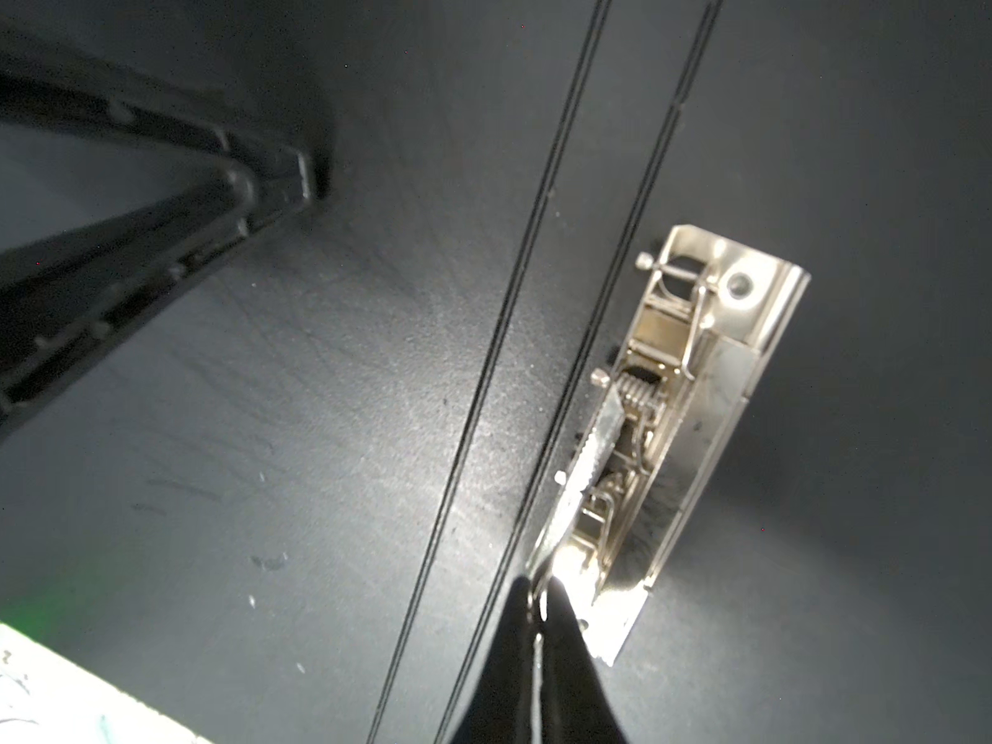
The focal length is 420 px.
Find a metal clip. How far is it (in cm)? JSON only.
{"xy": [720, 292], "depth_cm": 8.6}
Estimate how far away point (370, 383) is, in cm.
10.8
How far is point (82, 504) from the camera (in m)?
0.136
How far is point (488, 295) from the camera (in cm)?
9.7
